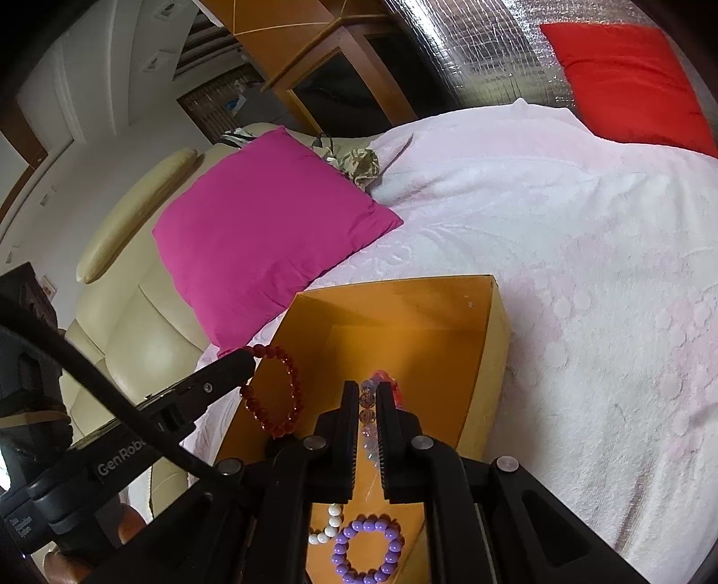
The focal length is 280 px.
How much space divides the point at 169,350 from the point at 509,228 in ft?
2.04

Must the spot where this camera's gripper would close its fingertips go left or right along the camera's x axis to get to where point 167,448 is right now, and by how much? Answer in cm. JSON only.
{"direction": "left", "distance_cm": 4.6}

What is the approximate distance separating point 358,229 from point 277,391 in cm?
26.9

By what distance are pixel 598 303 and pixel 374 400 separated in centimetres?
19.1

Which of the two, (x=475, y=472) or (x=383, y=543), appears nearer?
(x=475, y=472)

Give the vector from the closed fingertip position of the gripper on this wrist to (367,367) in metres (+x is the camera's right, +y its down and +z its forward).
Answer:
(0.003, 0.010, 0.119)

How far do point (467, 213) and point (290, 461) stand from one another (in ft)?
1.19

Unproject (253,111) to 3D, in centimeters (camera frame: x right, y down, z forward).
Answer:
(-164.2, -306.4, 304.1)

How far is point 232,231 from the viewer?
15.59 inches

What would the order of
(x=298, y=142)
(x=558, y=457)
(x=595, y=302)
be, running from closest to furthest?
(x=558, y=457), (x=595, y=302), (x=298, y=142)

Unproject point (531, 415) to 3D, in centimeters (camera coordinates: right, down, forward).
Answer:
(11.2, 6.5, 15.0)

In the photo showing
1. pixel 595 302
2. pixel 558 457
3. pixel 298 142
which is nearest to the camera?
pixel 558 457

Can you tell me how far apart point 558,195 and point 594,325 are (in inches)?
8.13

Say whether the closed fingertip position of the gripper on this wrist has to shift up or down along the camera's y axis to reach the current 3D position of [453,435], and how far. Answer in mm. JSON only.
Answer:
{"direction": "down", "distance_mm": 43}

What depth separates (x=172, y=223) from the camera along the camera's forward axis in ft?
1.37

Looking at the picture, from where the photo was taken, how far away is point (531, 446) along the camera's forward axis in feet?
0.45

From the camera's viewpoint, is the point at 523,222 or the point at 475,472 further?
the point at 523,222

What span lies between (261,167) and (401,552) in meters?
0.56

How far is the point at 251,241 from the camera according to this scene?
1.290 ft

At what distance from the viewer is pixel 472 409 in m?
0.12

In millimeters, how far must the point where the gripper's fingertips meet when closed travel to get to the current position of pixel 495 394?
87

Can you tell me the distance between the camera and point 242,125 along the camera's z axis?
3209mm

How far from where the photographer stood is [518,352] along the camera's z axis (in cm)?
18.3

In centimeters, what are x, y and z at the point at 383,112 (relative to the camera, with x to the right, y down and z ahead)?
(5.9, -59.9, 64.5)

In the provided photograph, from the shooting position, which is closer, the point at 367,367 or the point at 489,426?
the point at 489,426

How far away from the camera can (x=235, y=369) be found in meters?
0.14

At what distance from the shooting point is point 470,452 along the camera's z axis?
126 millimetres
